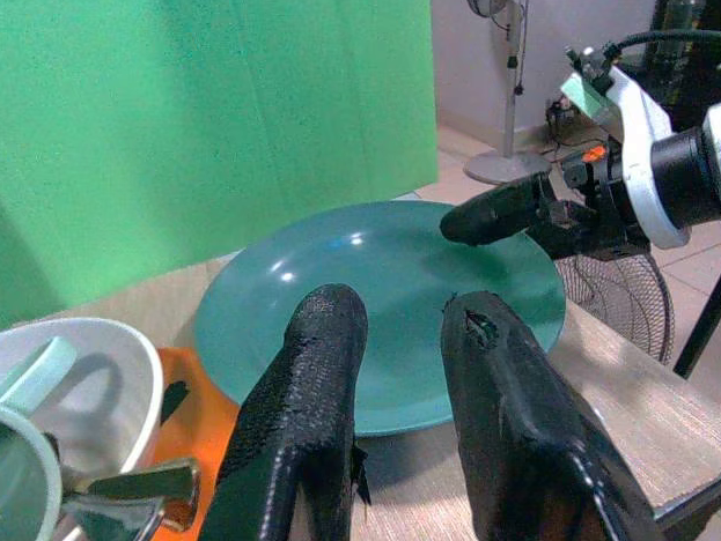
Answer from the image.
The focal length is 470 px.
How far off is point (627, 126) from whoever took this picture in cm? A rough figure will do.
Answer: about 23cm
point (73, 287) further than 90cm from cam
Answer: no
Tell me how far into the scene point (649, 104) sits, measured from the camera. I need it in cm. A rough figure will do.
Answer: about 24cm
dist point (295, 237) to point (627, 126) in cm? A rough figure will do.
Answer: about 24cm
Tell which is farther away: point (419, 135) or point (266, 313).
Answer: point (419, 135)
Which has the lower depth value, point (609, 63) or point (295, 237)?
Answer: point (609, 63)
